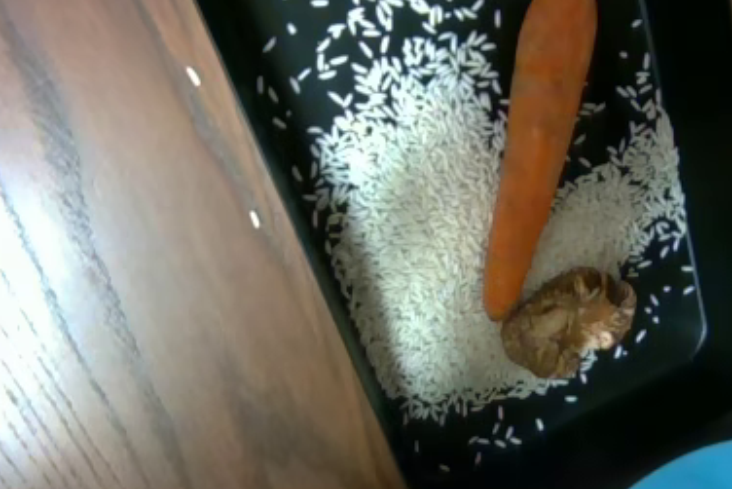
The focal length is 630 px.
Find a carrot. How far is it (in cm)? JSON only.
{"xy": [561, 20], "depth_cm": 23.4}
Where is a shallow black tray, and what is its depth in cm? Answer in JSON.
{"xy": [657, 390], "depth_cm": 32.6}
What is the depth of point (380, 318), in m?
0.272
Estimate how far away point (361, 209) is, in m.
0.256
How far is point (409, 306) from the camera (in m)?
0.275
